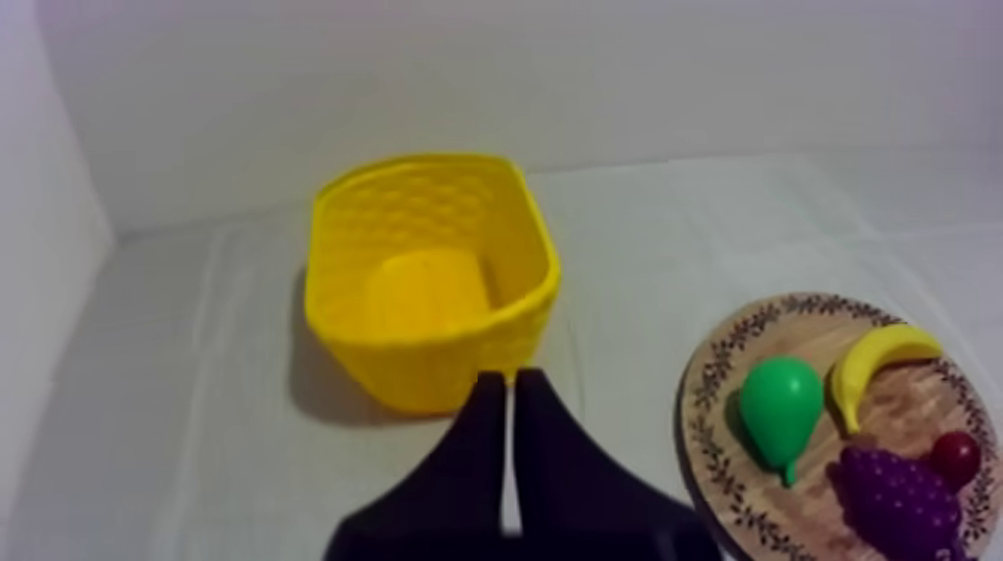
I'd like to know the width of the yellow basket.

0.195 meters.

whats closer to the camera the banana or the yellow basket

The banana.

